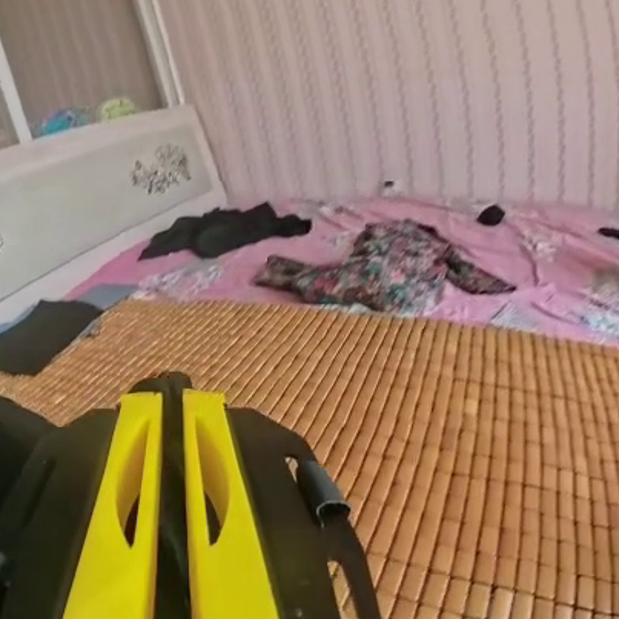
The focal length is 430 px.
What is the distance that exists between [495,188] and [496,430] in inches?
55.09

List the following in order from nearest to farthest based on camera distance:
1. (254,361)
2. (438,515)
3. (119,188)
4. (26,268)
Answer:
(438,515) < (254,361) < (26,268) < (119,188)

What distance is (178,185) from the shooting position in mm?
1778

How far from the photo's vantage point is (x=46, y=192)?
1192mm

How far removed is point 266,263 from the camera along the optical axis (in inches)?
47.81

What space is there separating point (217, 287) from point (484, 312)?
677mm

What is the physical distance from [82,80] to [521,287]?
2.20 metres

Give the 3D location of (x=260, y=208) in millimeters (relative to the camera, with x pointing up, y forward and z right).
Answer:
(395, 1675, -178)

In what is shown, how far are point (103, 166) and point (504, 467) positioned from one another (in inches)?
59.23

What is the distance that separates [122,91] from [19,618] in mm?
2363

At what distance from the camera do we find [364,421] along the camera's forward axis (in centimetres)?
62.3

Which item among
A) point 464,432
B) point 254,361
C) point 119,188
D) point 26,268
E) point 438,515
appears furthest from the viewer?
point 119,188

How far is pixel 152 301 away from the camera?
1137 mm

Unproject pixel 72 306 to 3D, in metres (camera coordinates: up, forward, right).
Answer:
(0.026, 1.063, -0.642)

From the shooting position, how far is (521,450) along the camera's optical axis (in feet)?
1.78

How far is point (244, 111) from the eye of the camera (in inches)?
74.58

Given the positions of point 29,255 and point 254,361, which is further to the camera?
point 29,255

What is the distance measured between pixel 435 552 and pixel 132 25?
2292 millimetres

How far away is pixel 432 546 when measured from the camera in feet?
1.40

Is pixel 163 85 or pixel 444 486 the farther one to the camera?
pixel 163 85

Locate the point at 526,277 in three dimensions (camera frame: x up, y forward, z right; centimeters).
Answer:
(9.4, 104.3, 54.1)

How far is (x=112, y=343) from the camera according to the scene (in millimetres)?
941
